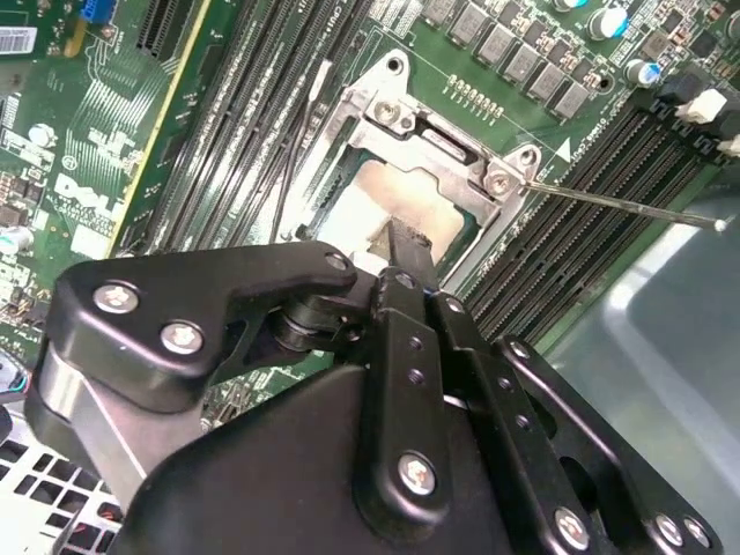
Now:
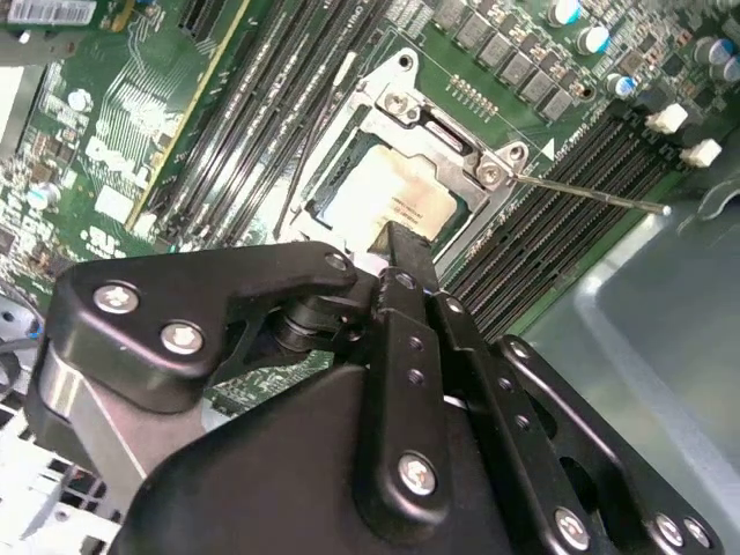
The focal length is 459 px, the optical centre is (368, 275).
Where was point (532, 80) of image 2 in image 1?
[540, 74]
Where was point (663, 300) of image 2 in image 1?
[708, 314]
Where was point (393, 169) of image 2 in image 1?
[390, 186]
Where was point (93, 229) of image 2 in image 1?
hidden
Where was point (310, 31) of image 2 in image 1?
[285, 40]
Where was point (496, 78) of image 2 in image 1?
[499, 75]
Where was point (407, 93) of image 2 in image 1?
[399, 100]
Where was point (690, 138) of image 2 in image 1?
[731, 126]
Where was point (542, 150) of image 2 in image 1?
[557, 152]
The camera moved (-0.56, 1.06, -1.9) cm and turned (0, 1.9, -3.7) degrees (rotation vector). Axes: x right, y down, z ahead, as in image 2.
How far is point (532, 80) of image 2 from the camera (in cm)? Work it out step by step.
Match in image 1: (540, 74)
Lens distortion: small
With the camera's turn undone = (540, 74) rotated by (0, -1.9, 3.7) degrees = (535, 87)
Parallax in y = 87 − 80 = 7 px, too small to triangulate
Depth by eye ≈ 16.5 cm
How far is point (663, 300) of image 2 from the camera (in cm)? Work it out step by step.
Match in image 1: (708, 314)
Lens distortion: small
With the camera's turn undone = (708, 314) rotated by (0, -1.9, 3.7) degrees = (682, 334)
Parallax in y = 334 − 300 = 34 px
Pixels from centre = 334 − 275 = 59 px
Depth = (focal length × move down − pixels from centre × move ahead) ÷ parallax = (459 × 1.06 − 59 × (-1.9)) ÷ 34 = (486.54 − (-112.1)) ÷ 34 = 598.64 ÷ 34 = 17.6 cm
